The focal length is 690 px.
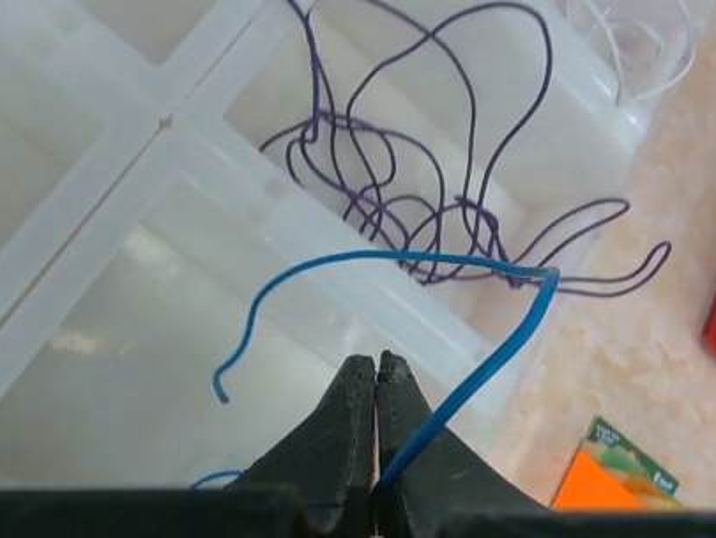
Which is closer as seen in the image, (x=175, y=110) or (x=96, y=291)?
(x=175, y=110)

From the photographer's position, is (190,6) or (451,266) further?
(451,266)

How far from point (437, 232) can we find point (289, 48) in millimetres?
101

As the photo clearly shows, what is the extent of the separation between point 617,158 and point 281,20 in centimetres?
14.6

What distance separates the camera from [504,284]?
320mm

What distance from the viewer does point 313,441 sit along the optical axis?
0.316 feet

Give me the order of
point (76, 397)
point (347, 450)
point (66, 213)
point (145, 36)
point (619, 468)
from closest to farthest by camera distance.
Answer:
point (347, 450), point (66, 213), point (76, 397), point (145, 36), point (619, 468)

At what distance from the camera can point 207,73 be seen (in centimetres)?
19.9

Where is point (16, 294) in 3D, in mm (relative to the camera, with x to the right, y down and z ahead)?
(-85, 6, 174)

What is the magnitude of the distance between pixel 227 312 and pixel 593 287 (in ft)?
0.65

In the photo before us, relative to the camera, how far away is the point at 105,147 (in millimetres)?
185

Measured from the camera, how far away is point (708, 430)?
1.282 feet

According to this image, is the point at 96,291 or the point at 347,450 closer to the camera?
the point at 347,450

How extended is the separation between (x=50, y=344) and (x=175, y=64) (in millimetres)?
114

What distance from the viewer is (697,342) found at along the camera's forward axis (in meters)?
0.39

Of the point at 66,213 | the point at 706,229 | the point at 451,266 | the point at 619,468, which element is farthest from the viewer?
the point at 706,229

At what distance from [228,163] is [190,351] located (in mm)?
94

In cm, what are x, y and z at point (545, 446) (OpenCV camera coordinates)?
(9.3, 8.8, 33.9)

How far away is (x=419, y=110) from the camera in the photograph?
0.32 meters

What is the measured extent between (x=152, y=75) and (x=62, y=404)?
0.408 feet

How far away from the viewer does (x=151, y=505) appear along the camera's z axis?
0.111 feet

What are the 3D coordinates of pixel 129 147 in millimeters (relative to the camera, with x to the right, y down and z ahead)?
(-61, -33, 188)

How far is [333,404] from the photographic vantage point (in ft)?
0.37
